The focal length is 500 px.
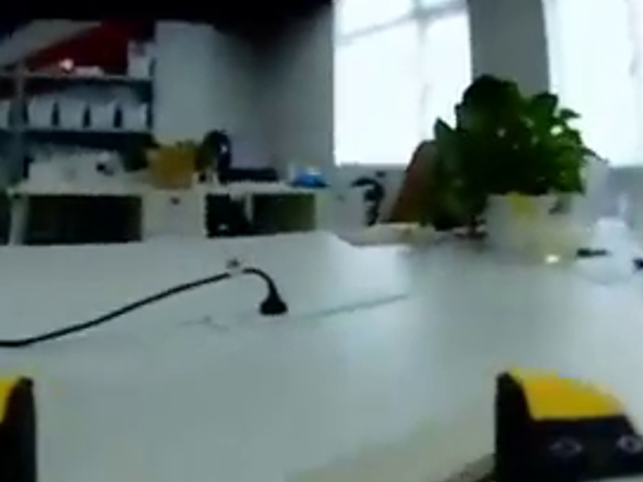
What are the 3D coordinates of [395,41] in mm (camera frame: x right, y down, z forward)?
(625, -1576, 3701)

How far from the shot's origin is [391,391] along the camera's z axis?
430 millimetres

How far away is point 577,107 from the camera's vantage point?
2477mm

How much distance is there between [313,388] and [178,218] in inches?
104.00

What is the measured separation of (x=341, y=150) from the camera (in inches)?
173.62

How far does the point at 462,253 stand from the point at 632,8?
2.10 m

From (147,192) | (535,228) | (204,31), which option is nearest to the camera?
(535,228)

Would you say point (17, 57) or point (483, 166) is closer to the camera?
point (483, 166)

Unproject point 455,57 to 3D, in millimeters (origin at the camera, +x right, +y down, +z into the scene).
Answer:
(964, -1250, 3213)

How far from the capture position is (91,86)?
4.48 metres

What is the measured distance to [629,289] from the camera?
2.299 ft

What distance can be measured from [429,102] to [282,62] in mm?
2253

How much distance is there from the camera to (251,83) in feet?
17.74

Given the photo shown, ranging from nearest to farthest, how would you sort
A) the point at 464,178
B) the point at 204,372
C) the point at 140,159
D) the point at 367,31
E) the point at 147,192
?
the point at 204,372 → the point at 464,178 → the point at 147,192 → the point at 140,159 → the point at 367,31

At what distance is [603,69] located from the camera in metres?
2.30

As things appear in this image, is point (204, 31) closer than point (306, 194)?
No

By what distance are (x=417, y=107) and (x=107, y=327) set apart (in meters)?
3.39

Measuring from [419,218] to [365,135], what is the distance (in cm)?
287.4

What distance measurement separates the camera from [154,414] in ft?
1.19

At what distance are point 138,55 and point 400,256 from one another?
467.7 centimetres

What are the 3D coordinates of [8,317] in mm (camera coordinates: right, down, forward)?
(-381, 110, 519)

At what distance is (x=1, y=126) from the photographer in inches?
158.14

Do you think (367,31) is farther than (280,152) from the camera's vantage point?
No
